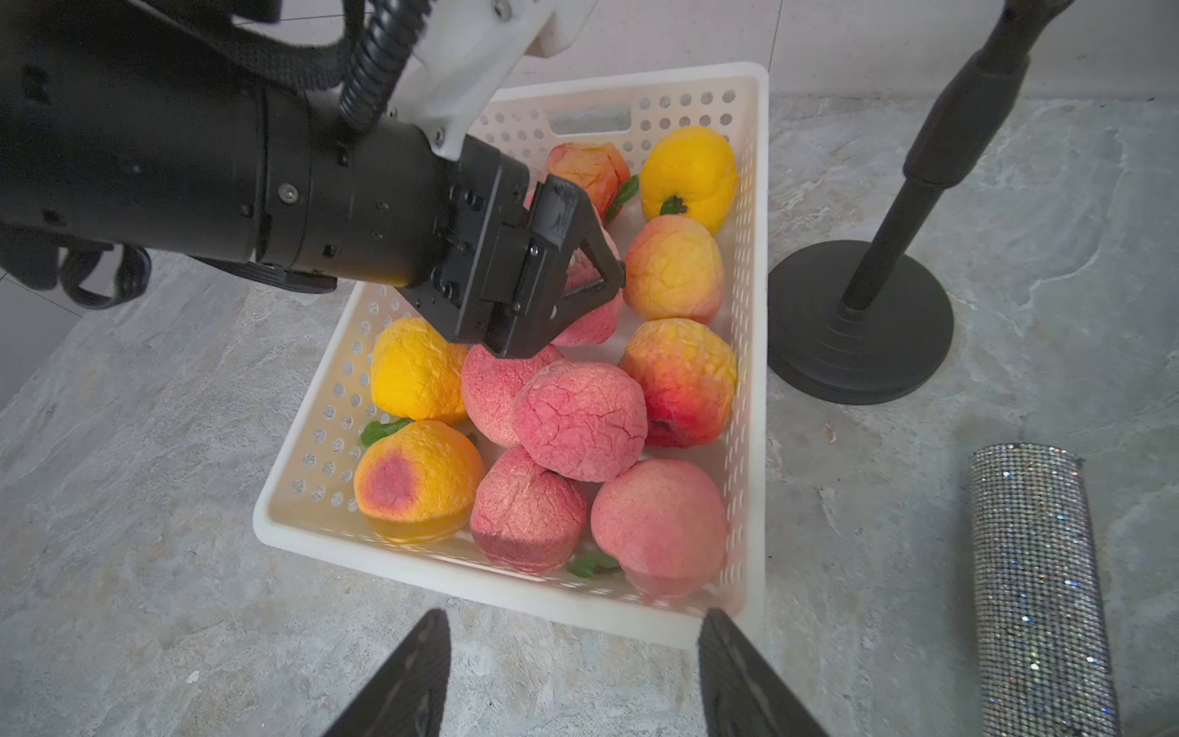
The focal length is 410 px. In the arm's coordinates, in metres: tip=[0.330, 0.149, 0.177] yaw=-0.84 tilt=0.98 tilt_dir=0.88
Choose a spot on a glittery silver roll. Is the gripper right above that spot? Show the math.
Glittery silver roll: at (1038, 597)
Spot straight below the gripper: (618, 630)
Offset right in the image: about 0.178 m
Offset up in the image: about 0.014 m
Image right, in the arm's axes = (cos(yaw), sin(yaw)) = (cos(-0.84), sin(-0.84)) = (0.667, -0.745)
Image up, in the arm's axes = (-sin(yaw), cos(yaw)) = (0.745, 0.667)
Move = offset right * image right + offset up * image up = 0.178 * (0.667, -0.745) + 0.014 * (0.745, 0.667) = (0.129, -0.123) m
New position = tip + move = (0.330, 0.149) + (0.129, -0.123) = (0.459, 0.026) m
Distance to move = sqrt(0.129^2 + (-0.123)^2) = 0.178 m
Lined up (within 0.02 m)? 0.178 >= 0.02, so no
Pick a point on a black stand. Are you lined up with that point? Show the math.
Black stand: at (861, 315)
Spot straight below the gripper: (618, 630)
Offset right in the image: about 0.155 m
Offset up in the image: about 0.164 m
Image right, in the arm's axes = (cos(yaw), sin(yaw)) = (cos(-0.84), sin(-0.84)) = (0.667, -0.745)
Image up, in the arm's axes = (-sin(yaw), cos(yaw)) = (0.745, 0.667)
Move = offset right * image right + offset up * image up = 0.155 * (0.667, -0.745) + 0.164 * (0.745, 0.667) = (0.226, -0.006) m
New position = tip + move = (0.330, 0.149) + (0.226, -0.006) = (0.556, 0.143) m
Distance to move = sqrt(0.226^2 + (-0.006)^2) = 0.226 m
Lined up (within 0.02 m)? 0.226 >= 0.02, so no
